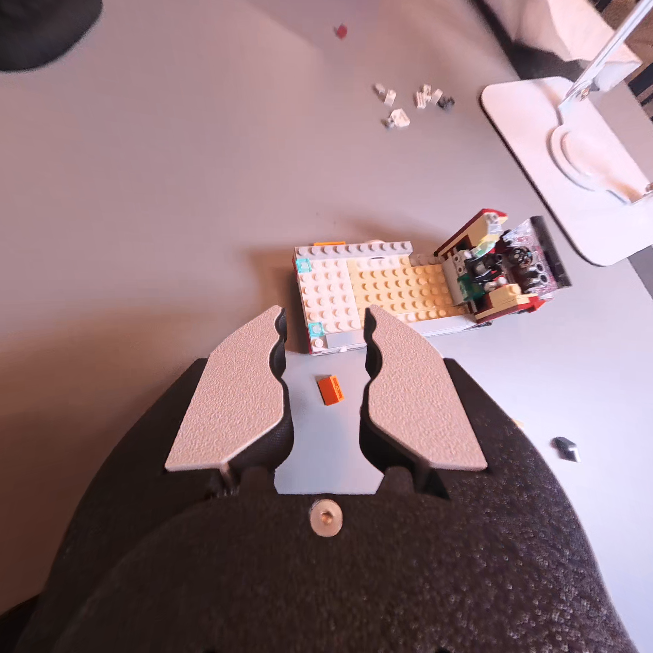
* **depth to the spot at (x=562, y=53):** 29.1 cm
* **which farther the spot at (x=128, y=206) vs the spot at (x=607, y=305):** The spot at (x=607, y=305)
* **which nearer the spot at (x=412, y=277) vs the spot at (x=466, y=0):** The spot at (x=412, y=277)
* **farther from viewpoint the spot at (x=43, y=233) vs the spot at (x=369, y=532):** The spot at (x=43, y=233)
